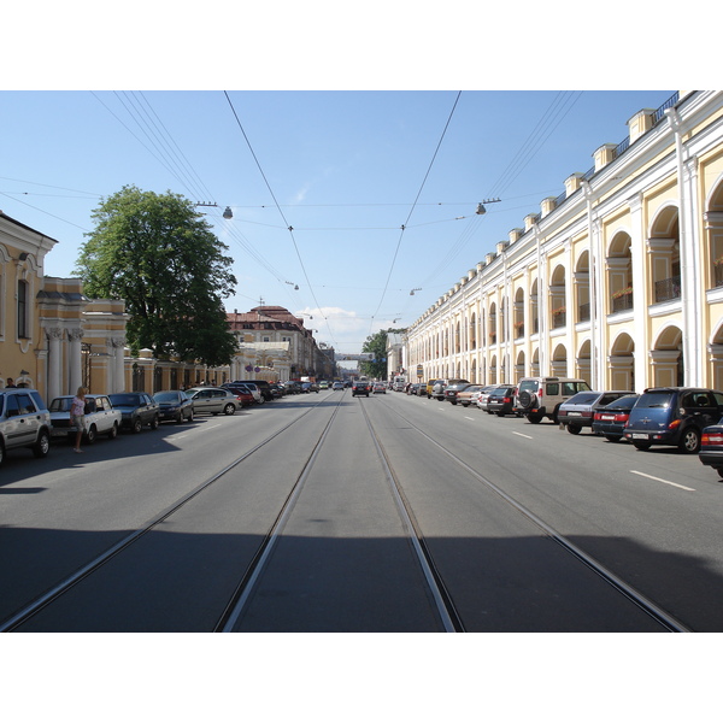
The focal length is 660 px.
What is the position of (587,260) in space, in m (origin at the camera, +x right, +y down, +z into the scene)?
(11.40, -5.08, 33.38)

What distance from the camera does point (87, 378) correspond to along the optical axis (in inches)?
1328

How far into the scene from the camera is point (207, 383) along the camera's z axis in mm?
47938

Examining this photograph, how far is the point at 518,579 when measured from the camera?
19.2ft

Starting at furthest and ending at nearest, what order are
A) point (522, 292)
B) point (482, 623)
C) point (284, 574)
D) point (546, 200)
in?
point (522, 292) → point (546, 200) → point (284, 574) → point (482, 623)

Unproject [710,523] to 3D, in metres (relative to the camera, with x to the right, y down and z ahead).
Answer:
(4.27, 1.98, 8.09)

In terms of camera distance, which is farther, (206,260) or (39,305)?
(206,260)

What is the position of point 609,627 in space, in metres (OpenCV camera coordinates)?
(1.80, 1.93, 4.81)

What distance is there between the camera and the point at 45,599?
215 inches

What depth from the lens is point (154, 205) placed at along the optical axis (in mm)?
40406

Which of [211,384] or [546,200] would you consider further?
[211,384]

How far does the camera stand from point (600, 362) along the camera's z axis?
97.7 feet

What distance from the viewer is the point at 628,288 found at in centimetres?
2853

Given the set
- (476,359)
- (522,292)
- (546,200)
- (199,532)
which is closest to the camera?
(199,532)

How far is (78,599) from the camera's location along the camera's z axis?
547cm

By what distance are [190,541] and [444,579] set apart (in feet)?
9.80

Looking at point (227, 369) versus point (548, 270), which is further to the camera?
point (227, 369)

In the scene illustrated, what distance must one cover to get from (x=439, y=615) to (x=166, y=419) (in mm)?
24548

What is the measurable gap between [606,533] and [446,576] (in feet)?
8.75

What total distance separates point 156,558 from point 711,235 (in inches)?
818

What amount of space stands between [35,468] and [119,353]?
72.1ft

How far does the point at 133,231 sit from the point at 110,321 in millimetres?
8242

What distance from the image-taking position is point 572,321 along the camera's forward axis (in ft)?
111
